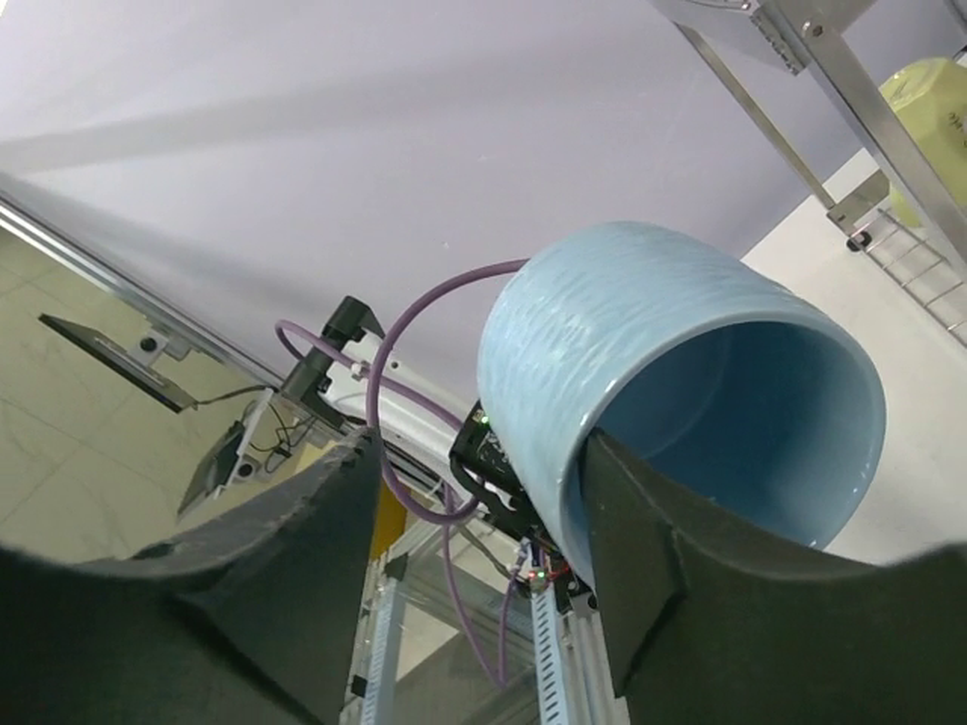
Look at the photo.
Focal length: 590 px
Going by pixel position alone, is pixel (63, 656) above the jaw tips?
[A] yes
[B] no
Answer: B
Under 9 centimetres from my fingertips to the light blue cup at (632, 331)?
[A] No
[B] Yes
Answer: B
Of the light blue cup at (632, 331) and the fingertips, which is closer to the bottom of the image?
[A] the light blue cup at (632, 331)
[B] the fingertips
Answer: B
